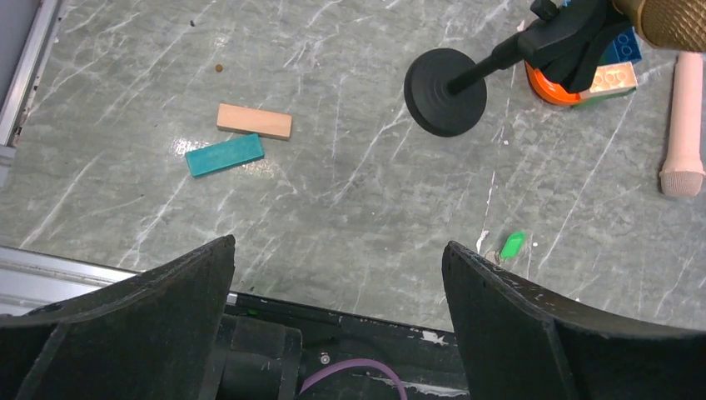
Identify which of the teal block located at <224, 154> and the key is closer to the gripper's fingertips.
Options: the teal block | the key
the teal block
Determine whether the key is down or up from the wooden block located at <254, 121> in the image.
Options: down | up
down
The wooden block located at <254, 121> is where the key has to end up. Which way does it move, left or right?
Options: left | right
left
